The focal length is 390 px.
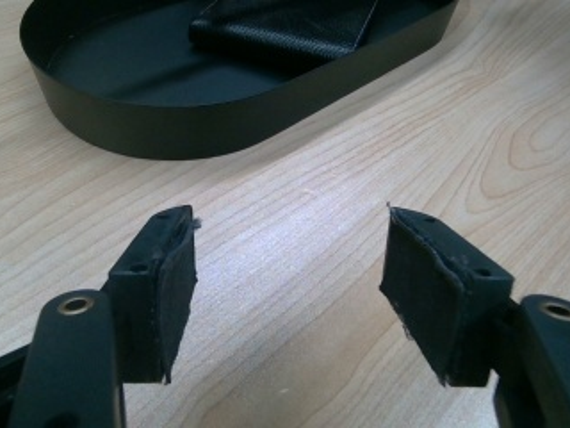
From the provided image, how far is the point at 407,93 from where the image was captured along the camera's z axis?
0.232 meters

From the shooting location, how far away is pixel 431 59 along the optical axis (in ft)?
0.849

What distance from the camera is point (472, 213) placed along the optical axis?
179 mm

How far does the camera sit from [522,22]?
30.7cm

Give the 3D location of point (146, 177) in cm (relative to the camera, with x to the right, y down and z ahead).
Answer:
(-6.3, -1.6, 17.0)

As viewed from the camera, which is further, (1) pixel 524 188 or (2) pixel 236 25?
(2) pixel 236 25

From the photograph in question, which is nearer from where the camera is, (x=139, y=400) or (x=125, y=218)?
(x=139, y=400)

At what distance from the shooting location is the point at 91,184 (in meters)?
0.164

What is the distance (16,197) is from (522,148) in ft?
0.806

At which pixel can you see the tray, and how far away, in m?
[170,134], 0.166 m

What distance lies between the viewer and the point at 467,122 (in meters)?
0.221

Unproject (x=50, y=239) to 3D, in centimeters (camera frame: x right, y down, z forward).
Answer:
(-9.2, 1.0, 14.5)

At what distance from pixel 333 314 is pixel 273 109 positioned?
9.6 centimetres

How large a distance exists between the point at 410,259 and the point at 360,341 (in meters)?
0.058

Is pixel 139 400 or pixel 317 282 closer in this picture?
pixel 139 400

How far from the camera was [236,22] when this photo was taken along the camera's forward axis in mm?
221

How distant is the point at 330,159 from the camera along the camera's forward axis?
190 millimetres

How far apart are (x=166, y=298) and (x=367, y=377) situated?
3.26 inches
